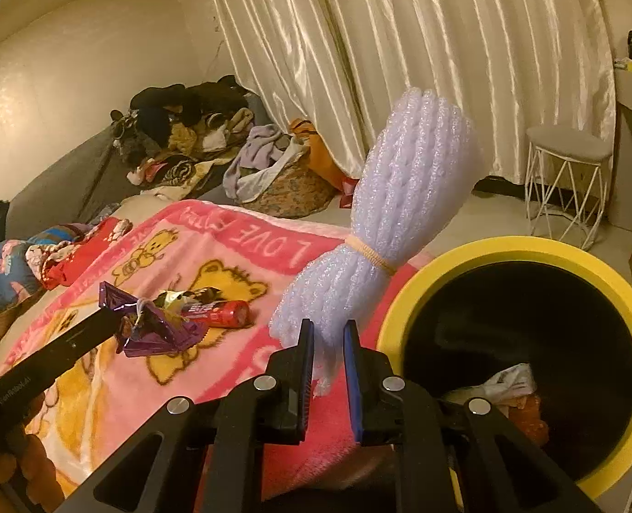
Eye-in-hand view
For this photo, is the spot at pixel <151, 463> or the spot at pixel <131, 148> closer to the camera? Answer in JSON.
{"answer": "spot at pixel <151, 463>"}
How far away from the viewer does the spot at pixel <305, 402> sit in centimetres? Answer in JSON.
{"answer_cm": 7.3}
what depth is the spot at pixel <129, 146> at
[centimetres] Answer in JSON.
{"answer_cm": 141.1}
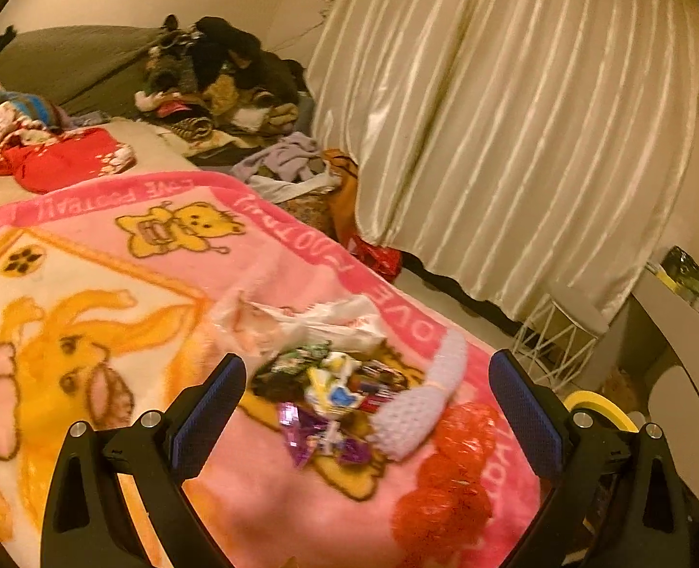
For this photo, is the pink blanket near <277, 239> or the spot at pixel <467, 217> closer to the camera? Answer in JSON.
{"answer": "pink blanket near <277, 239>"}
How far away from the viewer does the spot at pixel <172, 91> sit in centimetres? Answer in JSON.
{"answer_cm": 104.6}
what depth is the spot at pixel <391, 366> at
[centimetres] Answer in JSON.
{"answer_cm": 33.8}
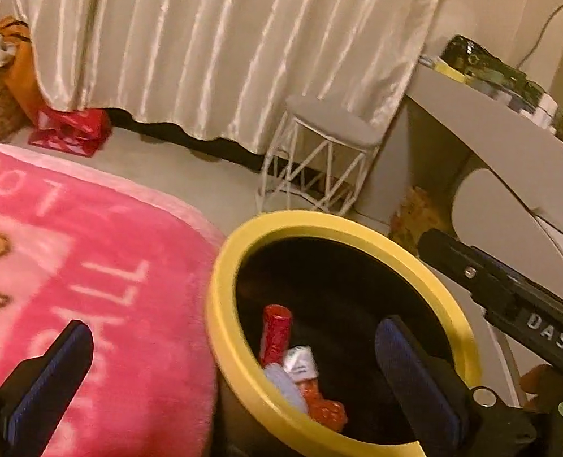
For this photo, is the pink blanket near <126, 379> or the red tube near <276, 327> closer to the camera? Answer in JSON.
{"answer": "pink blanket"}
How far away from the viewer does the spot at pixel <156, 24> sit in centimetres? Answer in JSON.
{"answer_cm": 110.7}
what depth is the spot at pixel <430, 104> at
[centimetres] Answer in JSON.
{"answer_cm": 104.9}
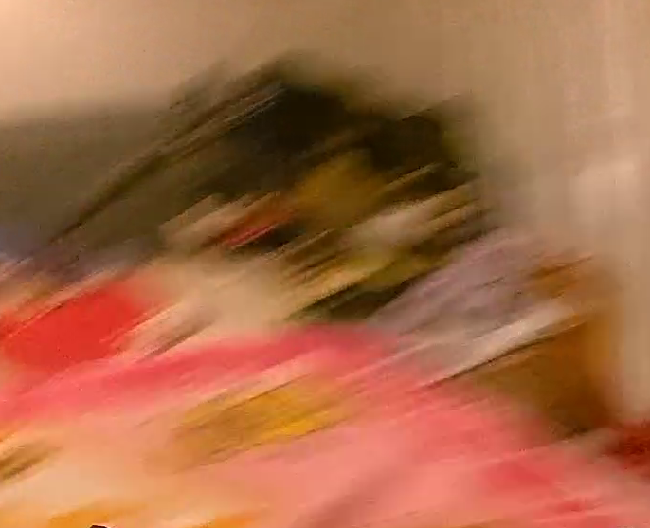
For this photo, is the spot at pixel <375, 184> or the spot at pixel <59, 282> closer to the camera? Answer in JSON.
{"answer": "spot at pixel <59, 282>"}
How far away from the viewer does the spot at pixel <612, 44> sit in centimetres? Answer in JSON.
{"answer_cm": 137.2}
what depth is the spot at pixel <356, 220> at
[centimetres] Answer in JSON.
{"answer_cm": 181.3}
